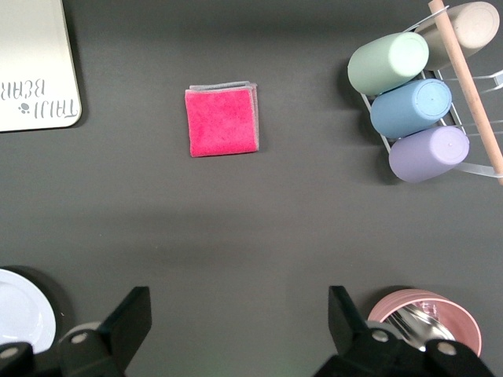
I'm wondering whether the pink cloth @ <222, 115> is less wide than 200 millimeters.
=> Yes.
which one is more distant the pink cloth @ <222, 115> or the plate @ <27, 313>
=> The plate.
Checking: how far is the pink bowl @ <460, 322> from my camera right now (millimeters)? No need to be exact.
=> 528 millimeters.
